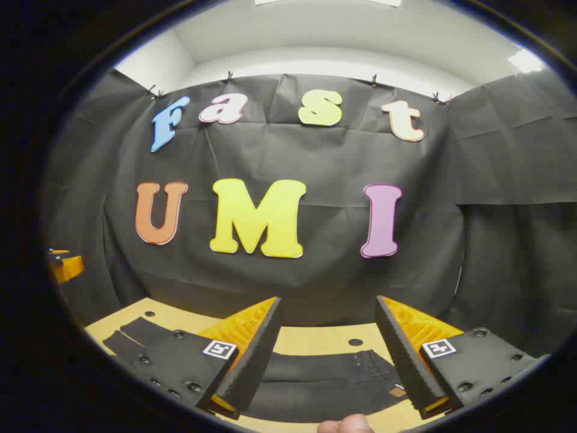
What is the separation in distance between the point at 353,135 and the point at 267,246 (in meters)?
0.605

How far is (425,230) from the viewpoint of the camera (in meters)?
0.636

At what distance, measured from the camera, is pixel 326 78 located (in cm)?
74.7

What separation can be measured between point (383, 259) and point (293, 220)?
373mm

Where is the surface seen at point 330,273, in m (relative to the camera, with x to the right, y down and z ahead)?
(0.144, 0.228, 0.640)

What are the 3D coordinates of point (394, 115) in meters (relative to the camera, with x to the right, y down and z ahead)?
(0.468, -0.552, 0.692)

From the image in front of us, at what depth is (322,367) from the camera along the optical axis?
0.367 meters

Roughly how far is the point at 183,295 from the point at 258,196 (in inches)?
23.02

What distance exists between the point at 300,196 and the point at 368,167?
0.293 metres

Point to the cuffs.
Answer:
[128, 337]

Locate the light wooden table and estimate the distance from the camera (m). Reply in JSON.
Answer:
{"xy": [315, 340], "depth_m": 0.531}

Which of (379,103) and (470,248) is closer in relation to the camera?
(470,248)

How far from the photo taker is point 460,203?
1.993ft

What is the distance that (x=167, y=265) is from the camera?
0.675 meters

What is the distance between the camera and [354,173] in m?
0.679

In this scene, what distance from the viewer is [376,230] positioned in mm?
641

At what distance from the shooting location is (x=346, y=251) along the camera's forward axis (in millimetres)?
642
